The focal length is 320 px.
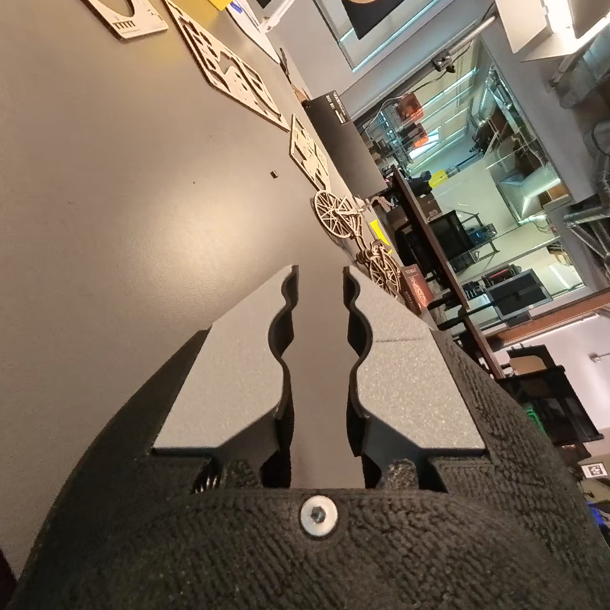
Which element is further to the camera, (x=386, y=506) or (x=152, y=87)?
(x=152, y=87)

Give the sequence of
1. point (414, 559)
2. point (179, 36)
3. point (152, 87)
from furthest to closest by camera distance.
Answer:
point (179, 36) → point (152, 87) → point (414, 559)

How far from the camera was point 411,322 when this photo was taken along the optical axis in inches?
3.83

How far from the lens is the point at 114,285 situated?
0.415ft

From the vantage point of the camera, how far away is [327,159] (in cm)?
55.5

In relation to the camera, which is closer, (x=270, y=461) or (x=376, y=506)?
(x=376, y=506)

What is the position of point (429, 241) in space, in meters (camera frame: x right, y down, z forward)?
(0.936, -0.482, 2.273)

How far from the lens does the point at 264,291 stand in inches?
4.51

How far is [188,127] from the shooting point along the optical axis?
8.76 inches

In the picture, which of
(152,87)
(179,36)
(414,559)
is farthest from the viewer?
(179,36)

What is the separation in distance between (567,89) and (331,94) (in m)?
4.86

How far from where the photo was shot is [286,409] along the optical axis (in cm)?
7.4

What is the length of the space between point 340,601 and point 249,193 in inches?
9.98

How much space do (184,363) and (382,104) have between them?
0.90 meters

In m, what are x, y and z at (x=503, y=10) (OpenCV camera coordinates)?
(0.434, -0.641, 0.642)

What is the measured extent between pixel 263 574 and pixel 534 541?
4.3cm

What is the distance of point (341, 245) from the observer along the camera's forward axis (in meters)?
0.40

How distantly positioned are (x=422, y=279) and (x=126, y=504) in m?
0.73

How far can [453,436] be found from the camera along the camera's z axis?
6.5 centimetres

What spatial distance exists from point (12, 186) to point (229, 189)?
0.14 meters

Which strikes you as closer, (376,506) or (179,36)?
(376,506)

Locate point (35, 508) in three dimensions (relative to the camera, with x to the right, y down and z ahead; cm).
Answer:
(-6.6, 5.0, 8.3)

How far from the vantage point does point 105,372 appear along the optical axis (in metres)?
0.11
